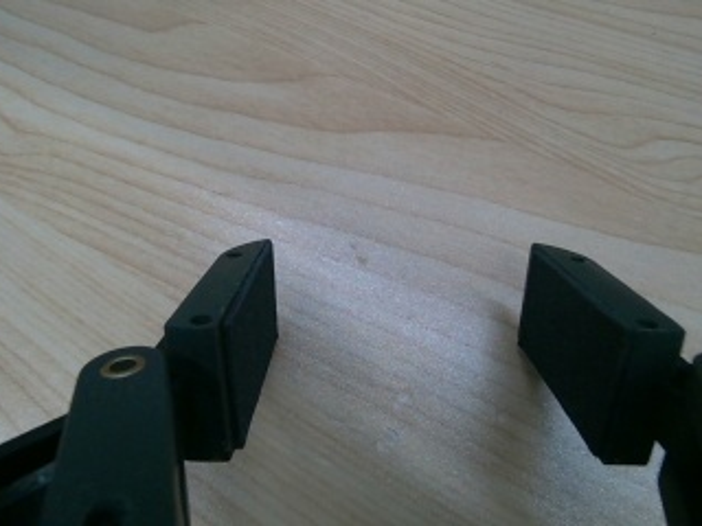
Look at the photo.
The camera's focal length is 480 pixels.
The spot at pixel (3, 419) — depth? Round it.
approximately 0.10 m
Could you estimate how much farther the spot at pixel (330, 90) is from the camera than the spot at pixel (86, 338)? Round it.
approximately 0.04 m
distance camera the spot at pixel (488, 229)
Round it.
approximately 0.12 m
